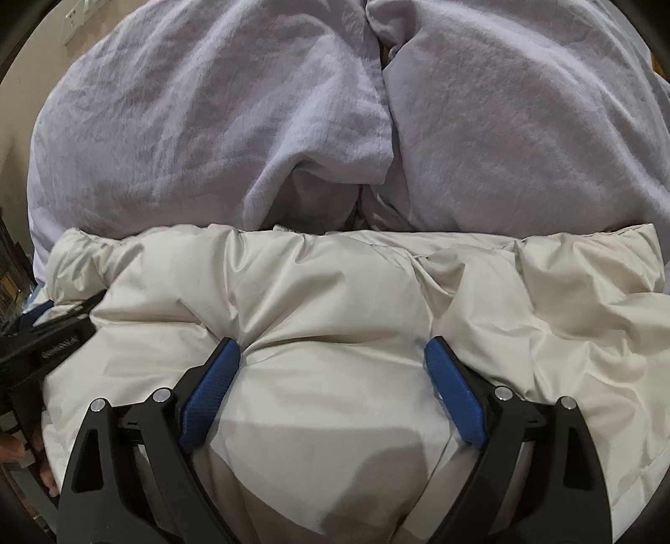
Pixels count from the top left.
which one closer to camera, the point at column 288, row 460 or the point at column 154, row 332? point at column 288, row 460
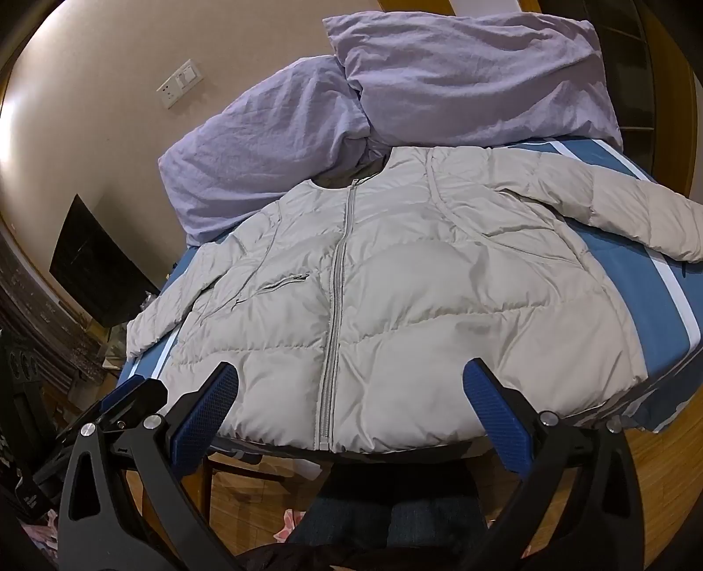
which one closer to camera, the point at column 447, row 134 or the point at column 389, row 421? point at column 389, row 421
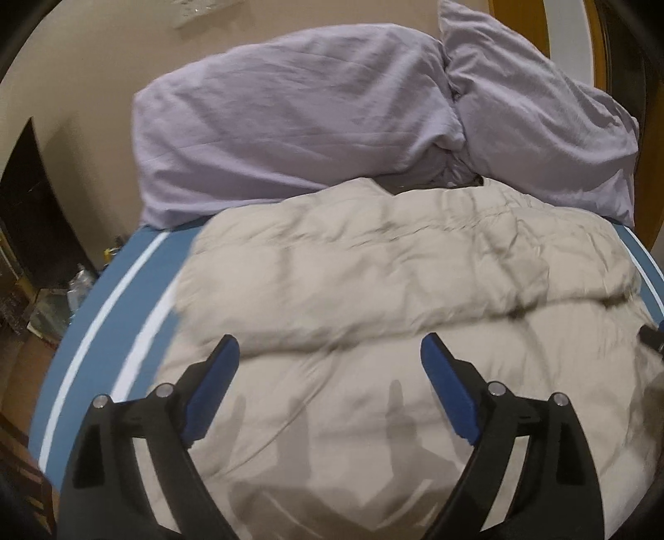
which one closer to camera, the point at column 212, row 103 or the point at column 432, row 330? point at column 432, row 330
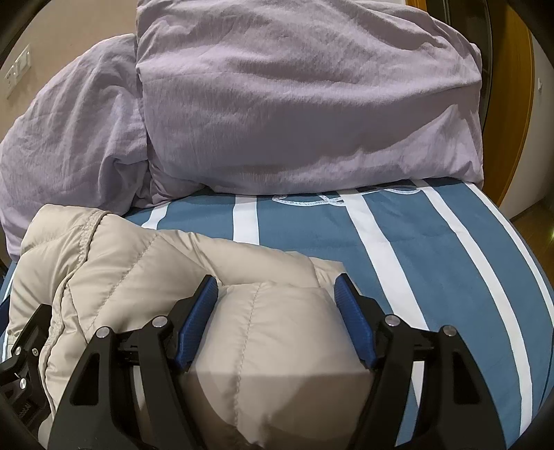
which one closer to camera, the point at column 166, row 347 or the point at column 426, row 199? point at column 166, row 347
